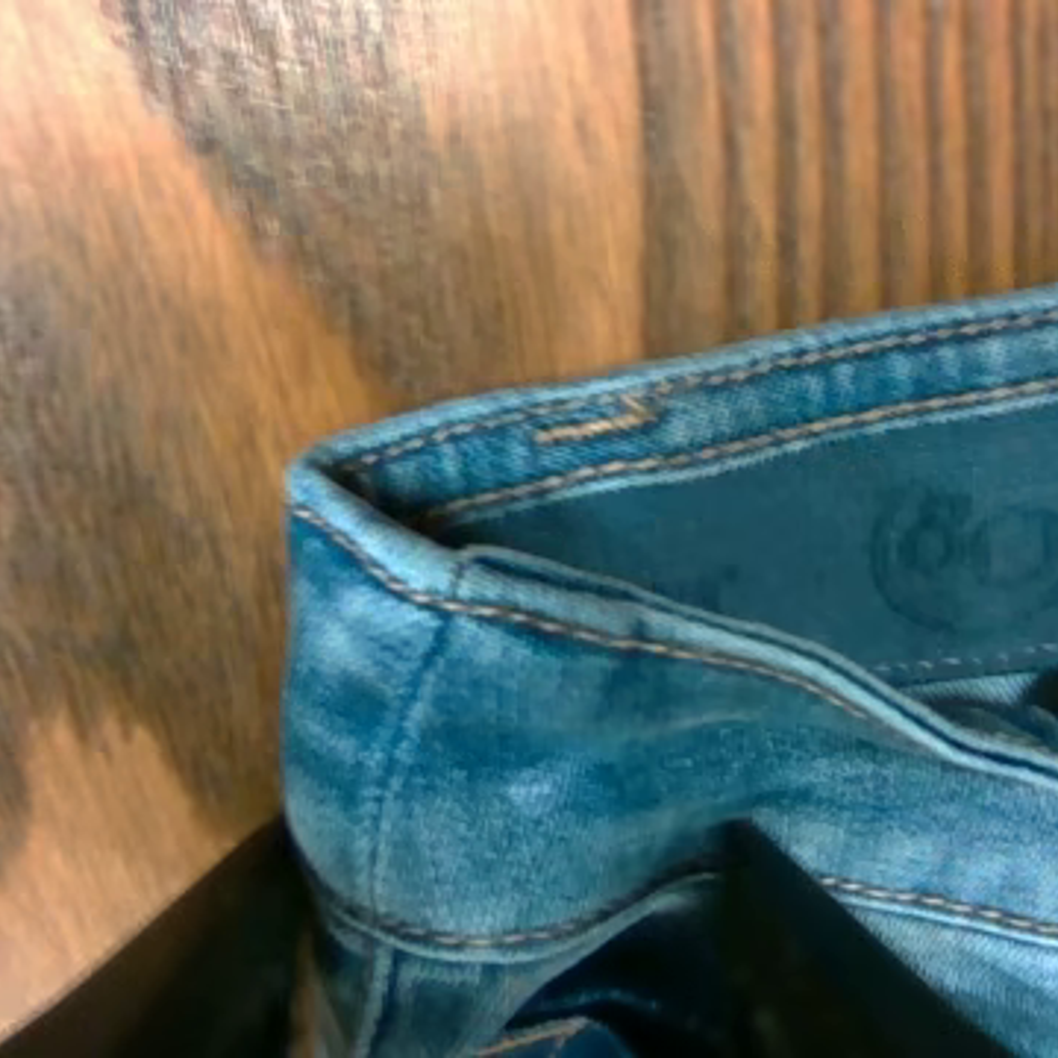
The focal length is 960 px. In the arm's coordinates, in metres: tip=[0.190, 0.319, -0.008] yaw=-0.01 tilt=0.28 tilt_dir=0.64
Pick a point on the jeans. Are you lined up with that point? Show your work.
Jeans: at (947, 589)
Spot straight below the gripper: (506, 869)
Error right in the image ≈ 0.046 m
Error up in the image ≈ 0.026 m
Image right, in the arm's axes = (cos(yaw), sin(yaw)) = (cos(-0.01), sin(-0.01)) = (1.000, -0.010)
Image up, in the arm's axes = (-sin(yaw), cos(yaw)) = (0.010, 1.000)
Move = error right × image right + error up × image up = 0.046 × (1.000, -0.010) + 0.026 × (0.010, 1.000) = (0.046, 0.026) m
Target = tip + move = (0.190, 0.319) + (0.046, 0.026) = (0.236, 0.345) m
Length of the move = √(0.046² + 0.026²) = 0.053 m
Lined up (within 0.02 m)? 0.053 ≥ 0.02, so no
